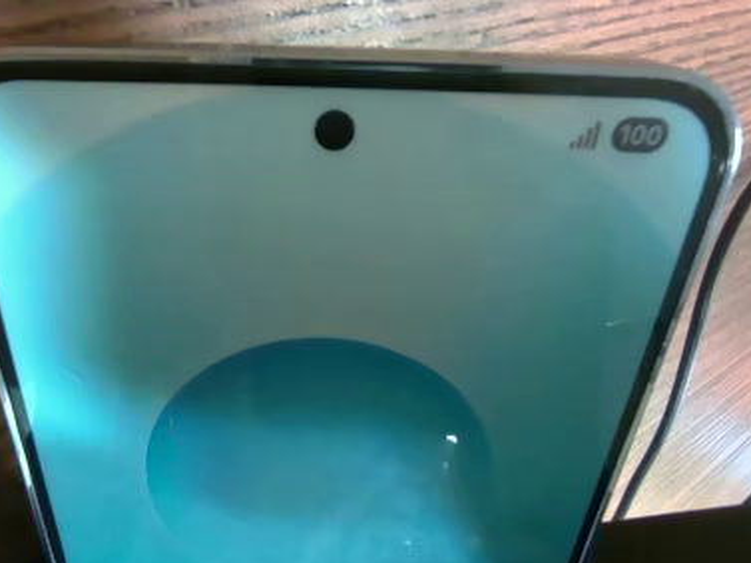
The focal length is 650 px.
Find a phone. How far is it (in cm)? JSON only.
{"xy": [331, 259], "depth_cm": 5.9}
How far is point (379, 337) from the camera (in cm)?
6.3
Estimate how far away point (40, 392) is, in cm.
6.6
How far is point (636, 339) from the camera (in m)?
0.064
